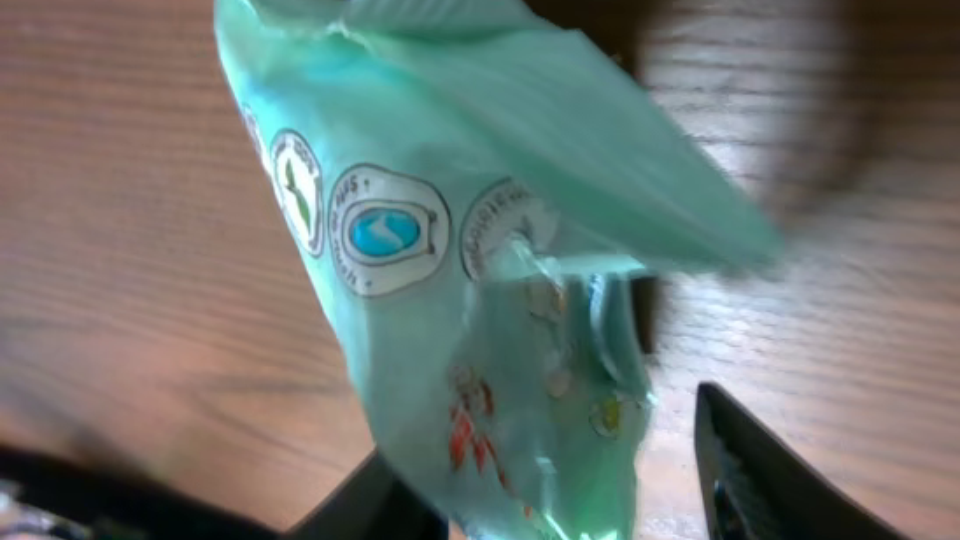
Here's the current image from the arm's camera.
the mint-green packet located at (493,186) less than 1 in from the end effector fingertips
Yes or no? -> No
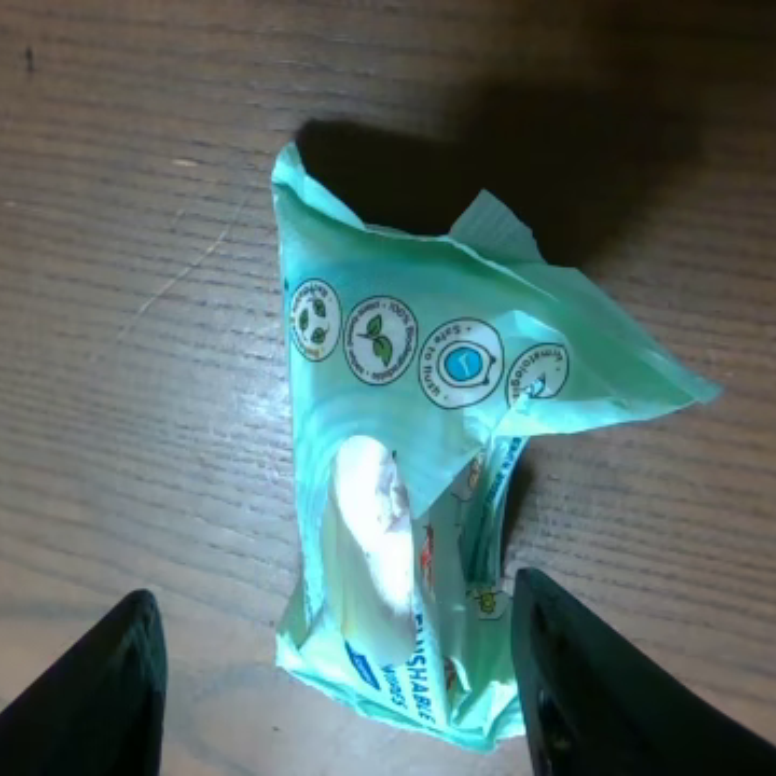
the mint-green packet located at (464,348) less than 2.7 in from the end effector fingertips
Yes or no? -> Yes
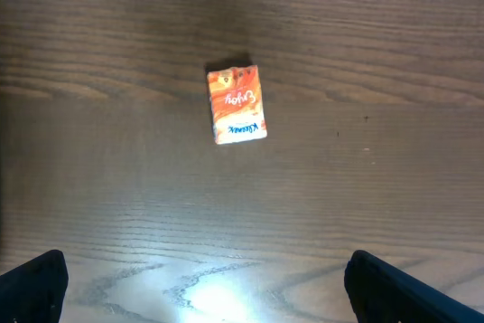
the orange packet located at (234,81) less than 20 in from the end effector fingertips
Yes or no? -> Yes
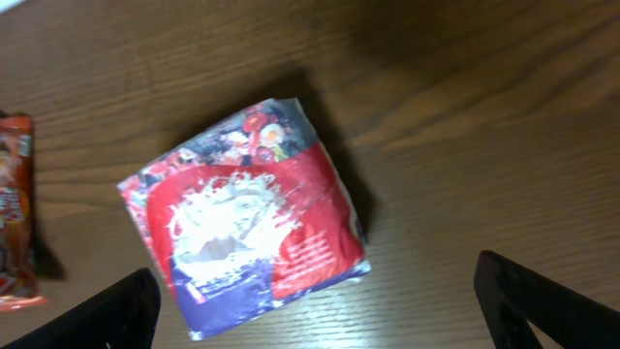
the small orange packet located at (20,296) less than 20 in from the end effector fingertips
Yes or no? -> Yes
